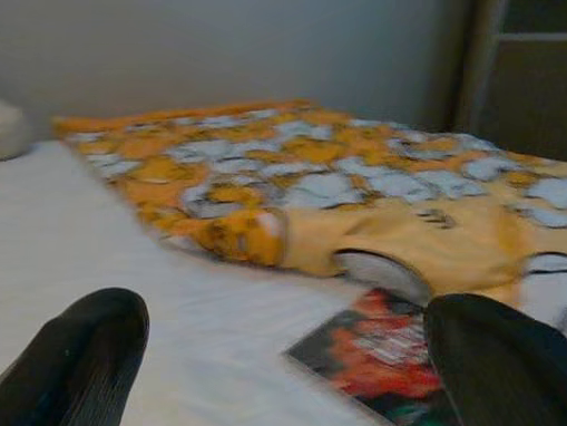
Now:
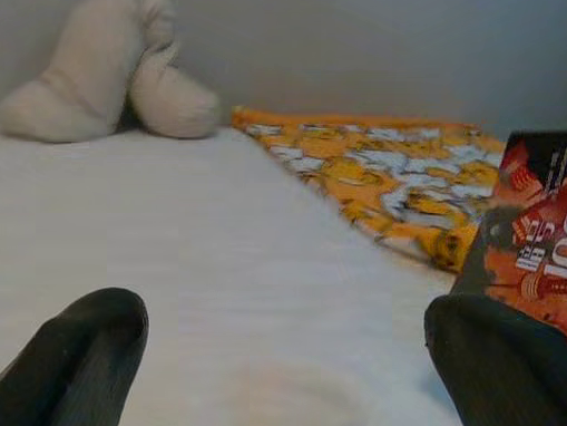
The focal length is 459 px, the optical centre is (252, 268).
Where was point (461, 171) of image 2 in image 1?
[281, 149]
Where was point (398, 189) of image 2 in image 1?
[205, 180]
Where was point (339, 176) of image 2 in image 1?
[146, 177]
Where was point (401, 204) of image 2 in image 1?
[201, 196]
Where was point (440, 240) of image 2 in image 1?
[210, 232]
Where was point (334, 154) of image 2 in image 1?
[153, 153]
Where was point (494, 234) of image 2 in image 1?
moved
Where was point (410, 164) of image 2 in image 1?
[231, 150]
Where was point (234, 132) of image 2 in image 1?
[53, 145]
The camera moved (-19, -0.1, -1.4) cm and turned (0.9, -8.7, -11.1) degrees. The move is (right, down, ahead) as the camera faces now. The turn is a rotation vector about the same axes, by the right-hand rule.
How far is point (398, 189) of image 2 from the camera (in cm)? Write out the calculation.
Same point in image 1: (205, 180)
Lens distortion: small
Corrected for the turn = (205, 180) rotated by (-0.9, 8.7, 11.1) degrees = (292, 187)
Shift in x = 292 − 398 = -106 px
Pixels from centre = 292 − 252 = 40 px
Depth = (focal length × move right − pixels from centre × move ahead) ÷ shift = (459 × (-19) − 40 × (-1.4)) ÷ (-106) = (-8721 − (-56)) ÷ (-106) = -8665 ÷ (-106) = 81.7 cm
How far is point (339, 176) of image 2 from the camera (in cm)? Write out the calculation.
Same point in image 1: (146, 177)
Lens distortion: small
Corrected for the turn = (146, 177) rotated by (-0.9, 8.7, 11.1) degrees = (235, 175)
Shift in x = 235 − 339 = -104 px
Pixels from centre = 235 − 252 = -17 px
Depth = (focal length × move right − pixels from centre × move ahead) ÷ shift = (459 × (-19) − (-17) × (-1.4)) ÷ (-104) = (-8721 − 23.8) ÷ (-104) = -8744.8 ÷ (-104) = 84.1 cm
